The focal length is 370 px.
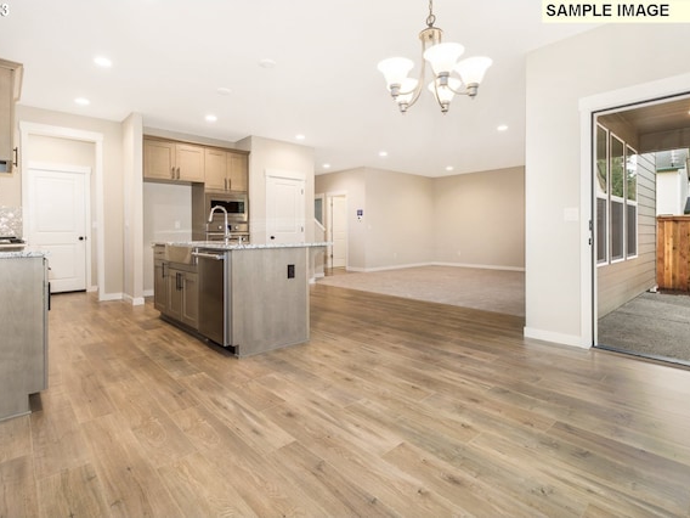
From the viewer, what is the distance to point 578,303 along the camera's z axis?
3.20 m

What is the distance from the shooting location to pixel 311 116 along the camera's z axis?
5604 mm

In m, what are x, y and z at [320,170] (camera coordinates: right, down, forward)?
(-0.71, -2.50, 10.45)

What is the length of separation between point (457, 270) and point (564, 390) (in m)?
7.71

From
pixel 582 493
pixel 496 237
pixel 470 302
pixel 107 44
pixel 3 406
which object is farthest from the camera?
pixel 496 237

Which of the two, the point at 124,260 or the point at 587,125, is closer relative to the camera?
the point at 587,125

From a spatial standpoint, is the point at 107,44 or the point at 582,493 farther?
the point at 107,44

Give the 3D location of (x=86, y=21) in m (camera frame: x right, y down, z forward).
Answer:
(-2.13, -1.96, 3.04)

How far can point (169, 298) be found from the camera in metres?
4.03

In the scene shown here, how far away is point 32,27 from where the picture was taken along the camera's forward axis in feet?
10.2

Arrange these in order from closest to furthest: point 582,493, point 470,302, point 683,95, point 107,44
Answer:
1. point 582,493
2. point 683,95
3. point 107,44
4. point 470,302

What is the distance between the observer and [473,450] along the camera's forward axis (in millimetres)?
1696

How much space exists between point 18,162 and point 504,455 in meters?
6.10

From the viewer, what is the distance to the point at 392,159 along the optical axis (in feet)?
29.5

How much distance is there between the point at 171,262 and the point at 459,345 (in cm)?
304

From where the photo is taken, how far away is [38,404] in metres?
2.18

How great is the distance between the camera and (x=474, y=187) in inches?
420

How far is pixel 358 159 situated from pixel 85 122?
547 centimetres

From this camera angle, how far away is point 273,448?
1.72 meters

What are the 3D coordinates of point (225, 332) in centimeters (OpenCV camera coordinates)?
(-98, 60, 303)

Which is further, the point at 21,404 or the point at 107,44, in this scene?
the point at 107,44

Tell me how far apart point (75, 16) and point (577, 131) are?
4265mm

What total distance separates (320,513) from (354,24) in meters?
3.41
